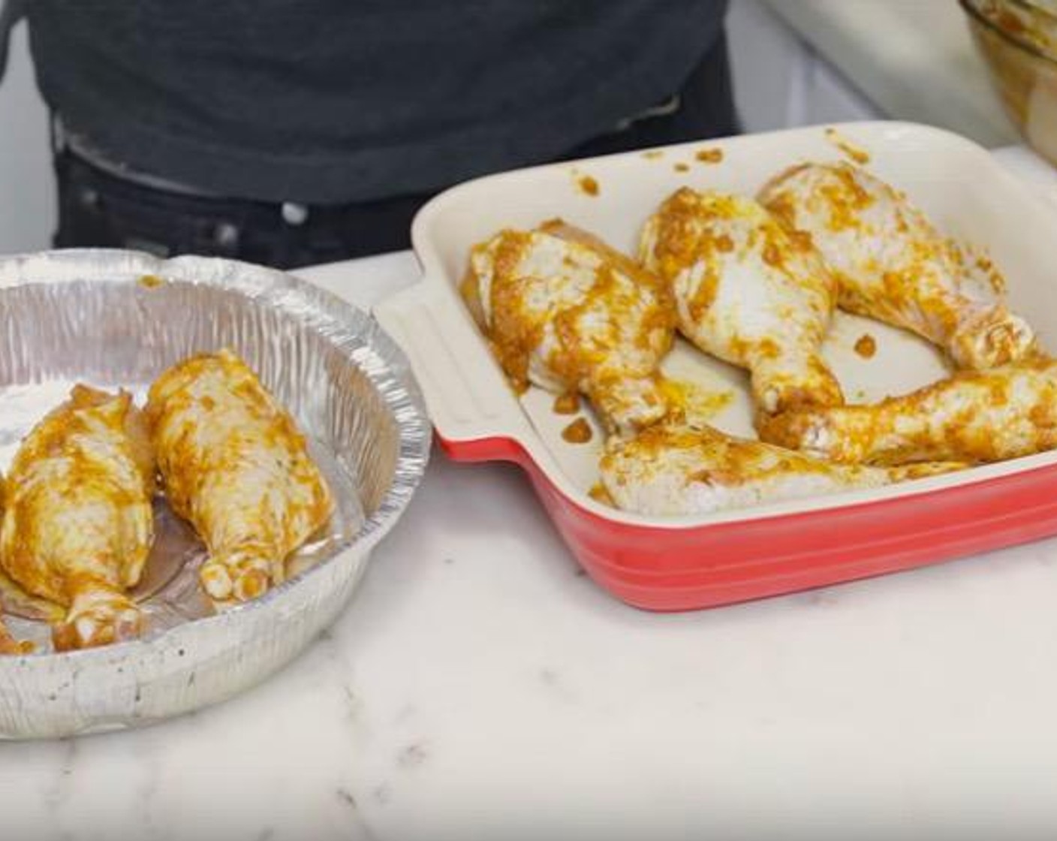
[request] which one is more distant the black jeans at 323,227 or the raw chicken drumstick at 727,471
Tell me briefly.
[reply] The black jeans is the farther one.
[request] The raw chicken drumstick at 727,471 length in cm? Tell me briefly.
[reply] Around 13.0 centimeters, longest side.
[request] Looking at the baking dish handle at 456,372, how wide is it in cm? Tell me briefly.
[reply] The baking dish handle at 456,372: about 2.9 centimeters.
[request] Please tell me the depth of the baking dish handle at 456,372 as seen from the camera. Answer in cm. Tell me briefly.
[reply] 100.3 centimeters or so.
